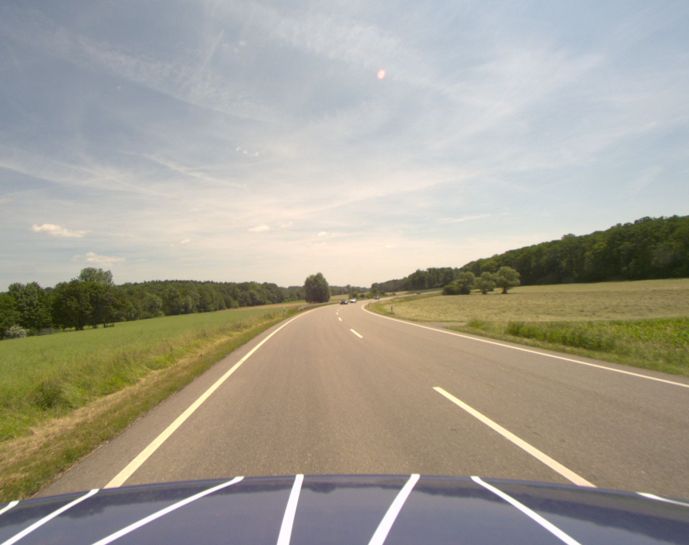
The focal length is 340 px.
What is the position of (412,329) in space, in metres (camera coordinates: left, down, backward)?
(-3.45, 3.01, -18.41)

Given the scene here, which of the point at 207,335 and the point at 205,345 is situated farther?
the point at 207,335

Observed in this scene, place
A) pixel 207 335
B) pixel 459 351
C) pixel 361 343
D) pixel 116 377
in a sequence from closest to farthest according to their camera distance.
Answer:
1. pixel 116 377
2. pixel 459 351
3. pixel 361 343
4. pixel 207 335

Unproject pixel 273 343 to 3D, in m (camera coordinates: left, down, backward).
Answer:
(2.80, 2.75, -12.83)

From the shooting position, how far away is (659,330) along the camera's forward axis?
737 inches

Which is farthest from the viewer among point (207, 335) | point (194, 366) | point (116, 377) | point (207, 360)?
point (207, 335)

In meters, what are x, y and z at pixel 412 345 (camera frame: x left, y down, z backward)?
(-2.28, 2.55, -12.13)

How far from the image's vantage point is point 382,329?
61.4ft

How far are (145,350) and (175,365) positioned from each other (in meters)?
5.68

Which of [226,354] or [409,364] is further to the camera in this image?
[226,354]

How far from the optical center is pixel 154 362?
359 inches

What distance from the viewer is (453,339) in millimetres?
13594

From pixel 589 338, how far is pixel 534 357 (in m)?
3.08

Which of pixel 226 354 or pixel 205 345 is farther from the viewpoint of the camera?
pixel 205 345

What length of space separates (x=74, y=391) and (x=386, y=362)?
716cm

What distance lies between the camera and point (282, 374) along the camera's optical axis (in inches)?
297

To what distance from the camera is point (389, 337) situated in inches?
579

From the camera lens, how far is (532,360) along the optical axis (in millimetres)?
9205

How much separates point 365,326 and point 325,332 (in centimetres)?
405

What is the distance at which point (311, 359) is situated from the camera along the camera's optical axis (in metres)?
9.37

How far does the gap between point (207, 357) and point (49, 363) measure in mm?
7165

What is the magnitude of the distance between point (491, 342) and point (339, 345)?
539 centimetres

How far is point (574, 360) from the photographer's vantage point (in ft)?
30.0
